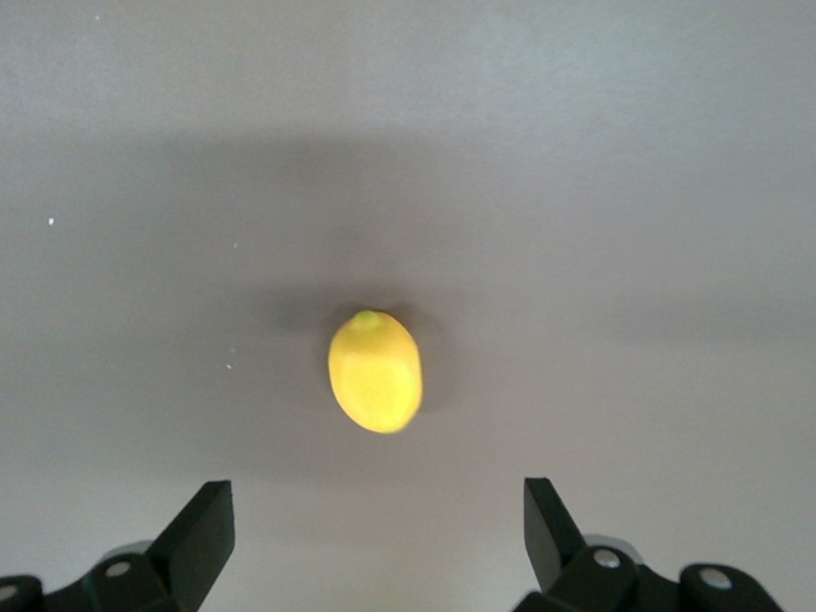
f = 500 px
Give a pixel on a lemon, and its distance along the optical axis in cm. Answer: <376, 370>, 31.8 centimetres
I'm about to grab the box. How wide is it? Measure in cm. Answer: I can't spot any box.
